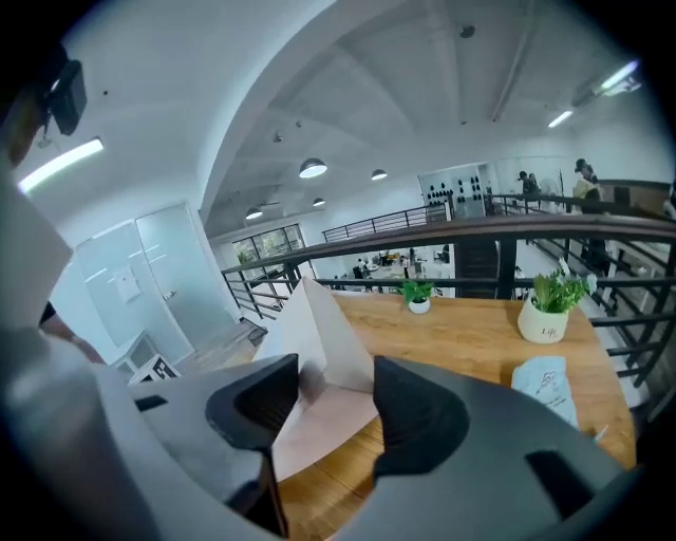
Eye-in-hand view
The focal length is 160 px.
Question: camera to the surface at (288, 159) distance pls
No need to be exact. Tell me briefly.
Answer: Maybe 3.8 metres.

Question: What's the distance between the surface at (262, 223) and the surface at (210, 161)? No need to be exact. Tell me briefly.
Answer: Just about 4.3 metres.

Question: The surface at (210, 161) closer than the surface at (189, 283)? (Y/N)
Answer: Y

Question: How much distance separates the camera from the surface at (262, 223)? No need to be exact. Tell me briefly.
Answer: Roughly 5.3 metres from the viewpoint.

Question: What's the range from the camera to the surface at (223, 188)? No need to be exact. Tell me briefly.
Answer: 3.6 metres or so.

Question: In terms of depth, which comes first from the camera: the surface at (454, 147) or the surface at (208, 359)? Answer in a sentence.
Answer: The surface at (208, 359) is in front.

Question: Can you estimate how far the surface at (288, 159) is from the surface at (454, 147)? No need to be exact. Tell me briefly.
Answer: 5.1 metres or so.

